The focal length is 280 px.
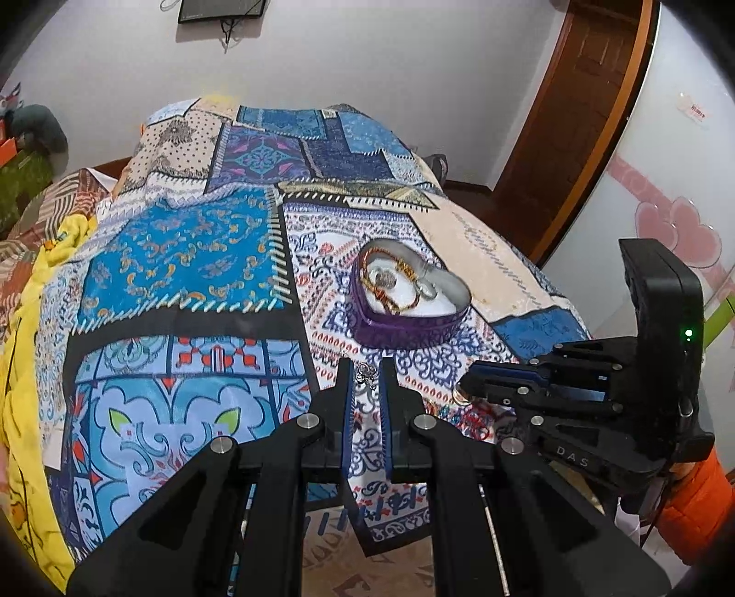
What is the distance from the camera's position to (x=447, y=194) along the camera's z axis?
196.4 centimetres

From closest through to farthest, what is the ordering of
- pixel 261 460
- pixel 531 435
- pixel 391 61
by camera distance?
1. pixel 261 460
2. pixel 531 435
3. pixel 391 61

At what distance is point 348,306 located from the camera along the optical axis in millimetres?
217

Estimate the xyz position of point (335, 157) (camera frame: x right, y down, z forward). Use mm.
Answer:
(-80, -332, 620)

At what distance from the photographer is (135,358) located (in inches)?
5.21

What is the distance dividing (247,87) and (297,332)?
142.2 centimetres

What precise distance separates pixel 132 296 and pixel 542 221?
6.813 feet

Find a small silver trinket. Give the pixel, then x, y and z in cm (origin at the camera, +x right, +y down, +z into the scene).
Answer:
(365, 372), at (-0.2, 5.1, 18.4)

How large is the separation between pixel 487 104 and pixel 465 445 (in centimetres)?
214.5

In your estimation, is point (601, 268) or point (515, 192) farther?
point (515, 192)

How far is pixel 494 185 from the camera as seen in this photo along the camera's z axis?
6.772 feet

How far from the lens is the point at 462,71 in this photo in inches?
49.95

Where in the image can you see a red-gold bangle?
(391, 280)

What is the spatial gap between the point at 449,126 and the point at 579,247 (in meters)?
1.180

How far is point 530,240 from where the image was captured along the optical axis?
174.5 centimetres

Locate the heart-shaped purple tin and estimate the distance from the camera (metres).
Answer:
(408, 303), 0.211 metres

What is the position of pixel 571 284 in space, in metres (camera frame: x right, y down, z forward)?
(0.913, -0.050, 1.033)

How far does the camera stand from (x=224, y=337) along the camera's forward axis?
174 millimetres

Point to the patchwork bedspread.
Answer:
(183, 256)

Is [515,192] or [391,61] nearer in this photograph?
[391,61]

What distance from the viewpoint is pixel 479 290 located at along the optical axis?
29.6cm
